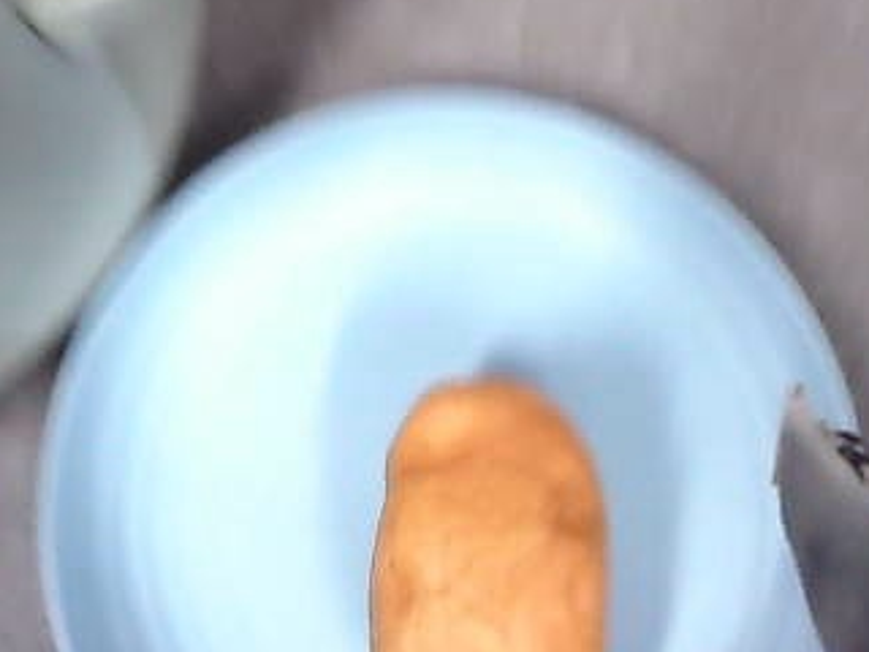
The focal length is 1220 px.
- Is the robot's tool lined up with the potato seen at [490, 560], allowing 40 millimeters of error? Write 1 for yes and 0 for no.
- 0
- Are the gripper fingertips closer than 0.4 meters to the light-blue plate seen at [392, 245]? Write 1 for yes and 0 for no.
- 1
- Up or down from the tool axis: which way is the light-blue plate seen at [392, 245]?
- down
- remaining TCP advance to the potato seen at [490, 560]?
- 0.100 meters
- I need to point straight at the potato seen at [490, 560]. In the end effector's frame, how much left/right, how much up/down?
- right 0.027 meters, down 0.089 meters
